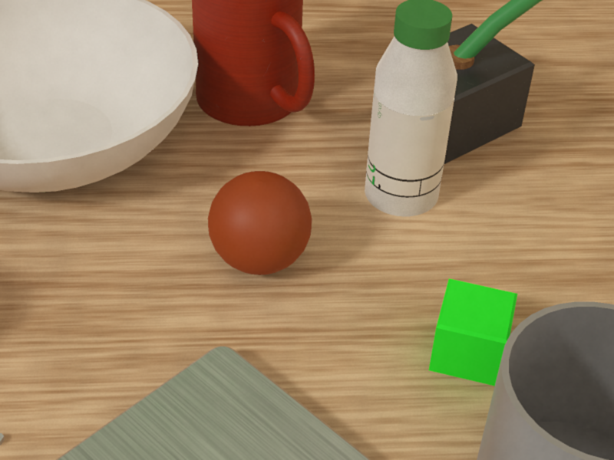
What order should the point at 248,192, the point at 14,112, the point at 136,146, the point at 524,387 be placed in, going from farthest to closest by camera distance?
1. the point at 14,112
2. the point at 136,146
3. the point at 248,192
4. the point at 524,387

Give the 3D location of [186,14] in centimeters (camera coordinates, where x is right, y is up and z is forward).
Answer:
(-8.9, 16.0, 78.6)

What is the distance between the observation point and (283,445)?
1.617ft

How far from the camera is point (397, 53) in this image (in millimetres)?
569

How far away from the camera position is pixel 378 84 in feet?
1.914

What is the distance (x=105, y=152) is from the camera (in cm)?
57.9

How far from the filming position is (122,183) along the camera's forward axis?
643mm

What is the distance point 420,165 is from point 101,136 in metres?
0.206

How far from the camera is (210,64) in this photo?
666mm

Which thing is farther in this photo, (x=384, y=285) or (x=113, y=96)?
(x=113, y=96)

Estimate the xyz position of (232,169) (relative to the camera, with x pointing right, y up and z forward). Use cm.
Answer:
(-4.6, 3.8, 65.7)

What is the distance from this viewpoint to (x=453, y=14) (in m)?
0.799

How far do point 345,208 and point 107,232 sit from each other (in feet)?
0.462

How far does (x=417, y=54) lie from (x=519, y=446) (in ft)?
0.746

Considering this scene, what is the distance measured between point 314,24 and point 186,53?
15.0 cm

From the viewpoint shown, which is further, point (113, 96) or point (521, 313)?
point (113, 96)

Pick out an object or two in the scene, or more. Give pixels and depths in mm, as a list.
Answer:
- bottle (411, 111): 578 mm
- mug (252, 60): 655 mm

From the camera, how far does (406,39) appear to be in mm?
559
